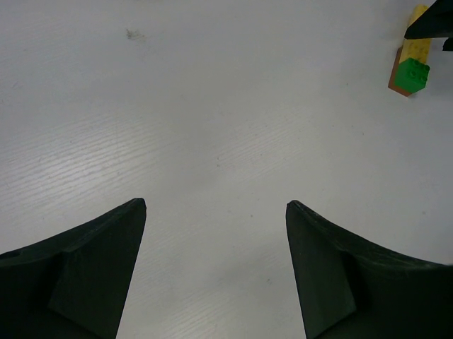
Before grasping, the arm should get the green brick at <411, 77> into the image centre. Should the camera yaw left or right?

right

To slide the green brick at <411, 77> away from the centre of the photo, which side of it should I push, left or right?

left

